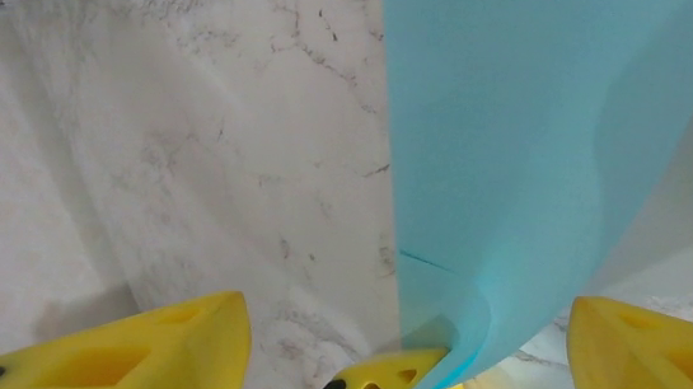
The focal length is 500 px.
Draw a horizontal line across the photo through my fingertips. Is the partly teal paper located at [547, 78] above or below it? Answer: Above.
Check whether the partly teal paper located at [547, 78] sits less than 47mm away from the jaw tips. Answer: No.
